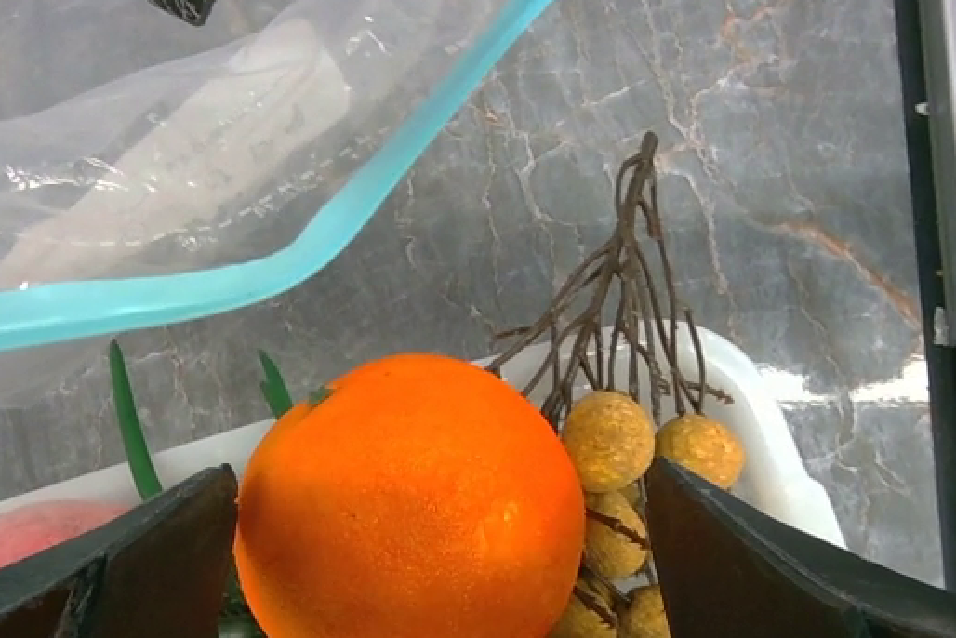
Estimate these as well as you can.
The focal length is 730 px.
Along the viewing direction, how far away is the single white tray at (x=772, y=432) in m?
0.218 metres
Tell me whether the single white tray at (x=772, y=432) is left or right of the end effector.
Right
